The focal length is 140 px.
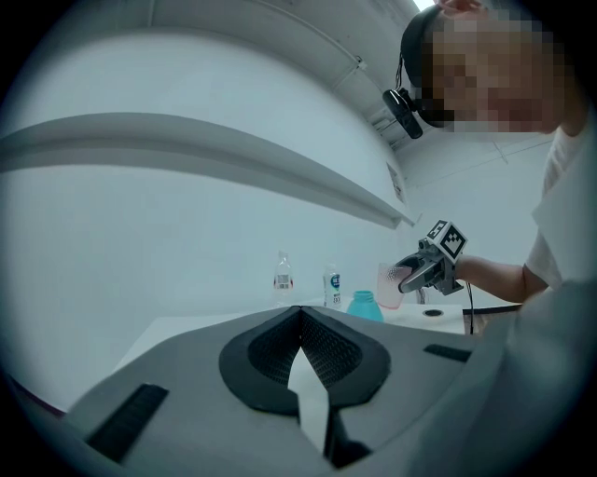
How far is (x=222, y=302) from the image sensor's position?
488mm

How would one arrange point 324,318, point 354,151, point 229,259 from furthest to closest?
point 354,151
point 229,259
point 324,318

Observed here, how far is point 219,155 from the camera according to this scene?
57.4 centimetres

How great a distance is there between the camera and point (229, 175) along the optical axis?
1.957 feet

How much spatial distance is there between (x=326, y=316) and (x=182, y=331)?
0.415m

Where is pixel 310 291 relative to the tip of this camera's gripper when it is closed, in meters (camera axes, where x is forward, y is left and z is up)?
(0.627, -0.055, -0.233)

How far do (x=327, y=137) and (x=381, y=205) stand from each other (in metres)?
0.842

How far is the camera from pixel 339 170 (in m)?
0.833

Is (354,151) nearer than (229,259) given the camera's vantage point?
No

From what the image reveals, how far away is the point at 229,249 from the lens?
547 millimetres

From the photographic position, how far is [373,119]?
1.722 m

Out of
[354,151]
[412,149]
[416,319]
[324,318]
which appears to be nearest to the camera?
[324,318]

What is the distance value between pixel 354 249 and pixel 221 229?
89.9 cm

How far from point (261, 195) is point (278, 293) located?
1.587 ft

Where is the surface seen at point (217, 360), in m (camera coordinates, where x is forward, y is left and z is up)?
(0.042, 0.033, -0.050)

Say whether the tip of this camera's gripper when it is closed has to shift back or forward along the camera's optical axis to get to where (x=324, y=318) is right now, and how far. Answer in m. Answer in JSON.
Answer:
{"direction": "back", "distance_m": 0.024}

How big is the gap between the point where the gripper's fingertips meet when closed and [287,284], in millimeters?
318

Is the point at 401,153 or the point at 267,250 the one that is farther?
the point at 401,153

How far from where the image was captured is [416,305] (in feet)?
1.322

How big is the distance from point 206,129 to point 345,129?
121.4 cm

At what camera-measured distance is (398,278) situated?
0.253 m

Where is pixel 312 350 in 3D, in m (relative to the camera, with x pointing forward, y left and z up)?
(0.085, -0.010, -0.081)

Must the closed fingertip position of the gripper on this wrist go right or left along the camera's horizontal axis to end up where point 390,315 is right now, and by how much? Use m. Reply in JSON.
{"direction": "right", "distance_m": 0.284}

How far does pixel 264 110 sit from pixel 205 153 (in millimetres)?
381

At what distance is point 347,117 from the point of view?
48.63 inches

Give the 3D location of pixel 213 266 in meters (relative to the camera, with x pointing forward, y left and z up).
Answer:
(0.498, 0.335, -0.111)
